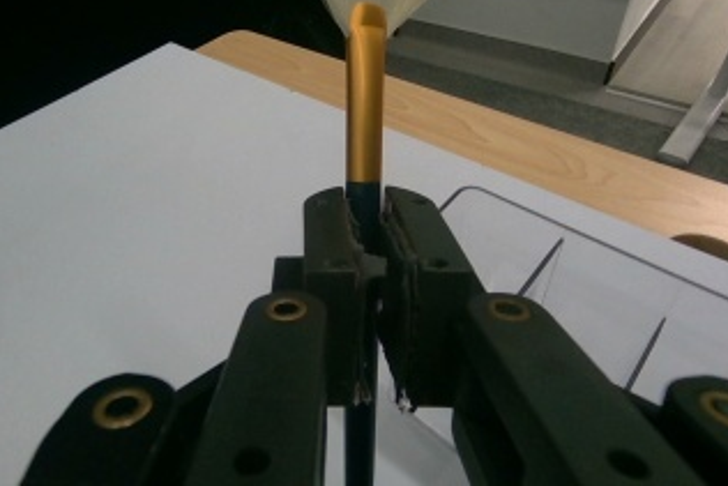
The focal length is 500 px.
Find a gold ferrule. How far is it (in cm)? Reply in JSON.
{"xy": [367, 24], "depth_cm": 9.5}
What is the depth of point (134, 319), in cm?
30.6
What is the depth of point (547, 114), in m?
1.48
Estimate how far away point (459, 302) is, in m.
0.08
